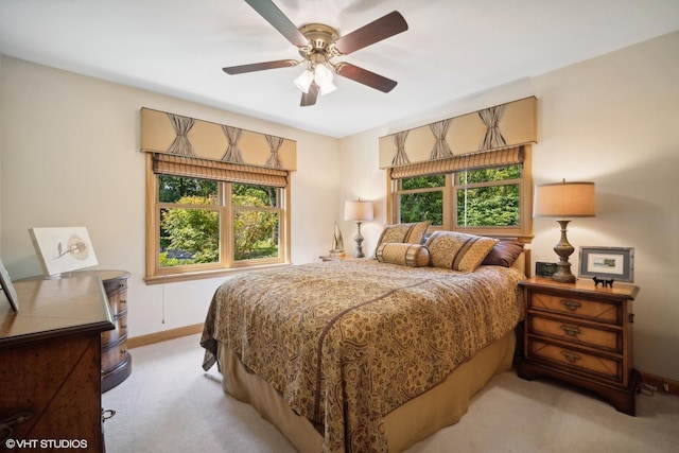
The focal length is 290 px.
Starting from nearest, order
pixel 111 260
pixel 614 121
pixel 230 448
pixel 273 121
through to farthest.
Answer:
pixel 230 448, pixel 614 121, pixel 111 260, pixel 273 121

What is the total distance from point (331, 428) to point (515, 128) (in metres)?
2.87

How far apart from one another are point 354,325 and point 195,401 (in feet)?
4.86

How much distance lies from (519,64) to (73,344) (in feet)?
10.7

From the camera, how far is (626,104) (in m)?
2.25

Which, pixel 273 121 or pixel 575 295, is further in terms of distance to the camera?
pixel 273 121

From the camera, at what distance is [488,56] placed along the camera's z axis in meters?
2.36

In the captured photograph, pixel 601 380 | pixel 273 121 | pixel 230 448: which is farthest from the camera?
pixel 273 121

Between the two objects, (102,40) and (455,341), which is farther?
(102,40)

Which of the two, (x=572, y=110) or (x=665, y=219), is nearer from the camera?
(x=665, y=219)

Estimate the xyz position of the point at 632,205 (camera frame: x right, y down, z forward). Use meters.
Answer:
(2.21, -0.16, 2.22)

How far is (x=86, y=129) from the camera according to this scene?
2.64 metres

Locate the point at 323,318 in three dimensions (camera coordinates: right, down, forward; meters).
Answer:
(-0.07, 0.41, 1.31)

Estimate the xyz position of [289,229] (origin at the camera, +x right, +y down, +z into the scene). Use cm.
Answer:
(-70, 4, 406)

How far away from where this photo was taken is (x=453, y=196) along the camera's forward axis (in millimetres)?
3328

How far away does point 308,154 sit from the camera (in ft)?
13.9

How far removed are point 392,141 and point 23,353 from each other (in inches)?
145

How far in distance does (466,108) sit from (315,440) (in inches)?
127

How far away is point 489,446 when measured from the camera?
1.54m

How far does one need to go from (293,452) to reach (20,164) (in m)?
2.99

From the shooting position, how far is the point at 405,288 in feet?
5.54

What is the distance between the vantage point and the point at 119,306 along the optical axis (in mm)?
2303

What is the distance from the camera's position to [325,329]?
1.25 meters
